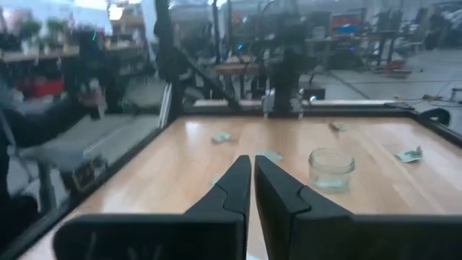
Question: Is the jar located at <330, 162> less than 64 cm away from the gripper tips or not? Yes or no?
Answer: Yes.

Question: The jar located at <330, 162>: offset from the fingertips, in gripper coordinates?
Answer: Right 16.2 cm / down 13.9 cm / forward 26.0 cm.

